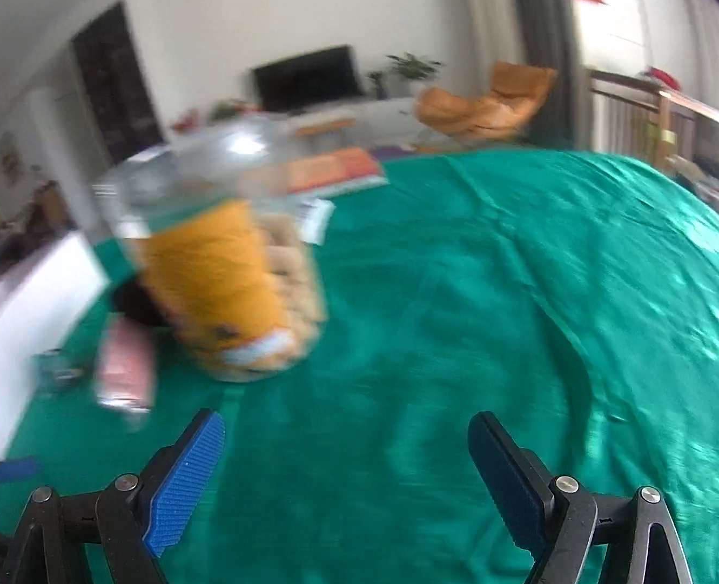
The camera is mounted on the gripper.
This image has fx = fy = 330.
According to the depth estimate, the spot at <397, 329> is 22.5 cm from the camera.
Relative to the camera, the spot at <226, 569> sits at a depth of 11.1 cm.
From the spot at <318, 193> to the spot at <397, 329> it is 27.8 cm.
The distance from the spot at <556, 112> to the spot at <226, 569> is 276.9 cm.
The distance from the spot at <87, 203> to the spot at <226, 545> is 447.5 cm.
